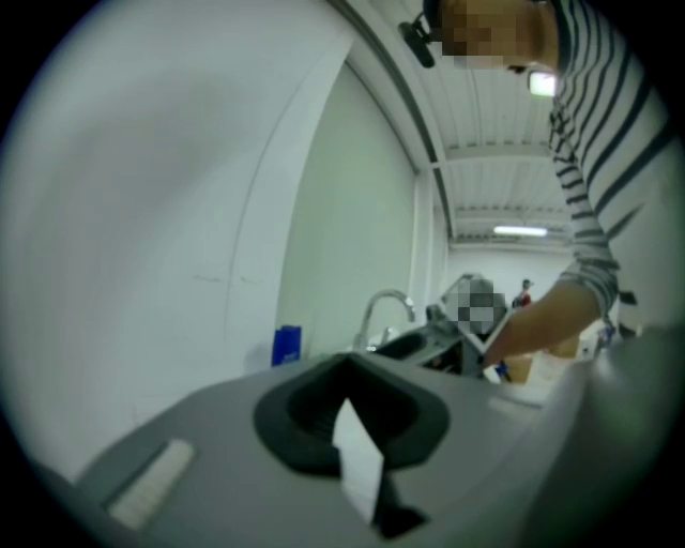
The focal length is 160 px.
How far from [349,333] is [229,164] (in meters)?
0.771

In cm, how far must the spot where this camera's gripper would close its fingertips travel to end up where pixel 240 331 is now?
23.7

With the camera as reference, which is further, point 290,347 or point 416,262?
point 416,262

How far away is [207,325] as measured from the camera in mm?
200

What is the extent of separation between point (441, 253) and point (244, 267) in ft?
10.239

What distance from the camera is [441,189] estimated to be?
2.243 meters

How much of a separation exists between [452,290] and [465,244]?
467.9cm

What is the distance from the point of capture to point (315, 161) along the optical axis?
531mm

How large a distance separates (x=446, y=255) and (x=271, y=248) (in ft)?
14.005

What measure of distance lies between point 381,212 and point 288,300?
0.821m

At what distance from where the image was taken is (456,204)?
2.707 meters

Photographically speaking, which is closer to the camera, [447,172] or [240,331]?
[240,331]

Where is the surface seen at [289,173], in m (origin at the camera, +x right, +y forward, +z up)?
(-0.117, 0.301, 0.214)

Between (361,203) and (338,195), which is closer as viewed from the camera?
(338,195)

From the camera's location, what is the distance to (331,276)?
0.644 meters

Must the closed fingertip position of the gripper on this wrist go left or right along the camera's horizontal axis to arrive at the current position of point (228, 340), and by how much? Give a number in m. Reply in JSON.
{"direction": "left", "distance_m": 0.203}

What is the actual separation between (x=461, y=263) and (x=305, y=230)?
473.3 centimetres

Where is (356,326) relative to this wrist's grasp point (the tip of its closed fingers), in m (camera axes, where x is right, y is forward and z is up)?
(0.056, 0.713, -0.223)

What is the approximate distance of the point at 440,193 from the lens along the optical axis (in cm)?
233.2

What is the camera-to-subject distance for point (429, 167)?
1.645 metres

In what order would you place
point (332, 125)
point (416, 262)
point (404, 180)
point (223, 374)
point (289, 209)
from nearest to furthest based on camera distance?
point (223, 374) → point (289, 209) → point (332, 125) → point (404, 180) → point (416, 262)

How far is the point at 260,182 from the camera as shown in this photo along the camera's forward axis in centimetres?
25.6

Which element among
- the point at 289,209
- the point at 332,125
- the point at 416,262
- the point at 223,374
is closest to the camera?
the point at 223,374

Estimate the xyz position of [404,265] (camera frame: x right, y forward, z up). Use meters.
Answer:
(0.551, 1.448, 0.079)

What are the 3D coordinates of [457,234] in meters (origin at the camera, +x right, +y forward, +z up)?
(3.151, 3.916, 1.107)

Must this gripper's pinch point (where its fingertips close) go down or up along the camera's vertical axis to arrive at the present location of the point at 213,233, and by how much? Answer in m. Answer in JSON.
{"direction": "up", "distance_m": 0.116}

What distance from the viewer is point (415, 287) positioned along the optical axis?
1648 millimetres
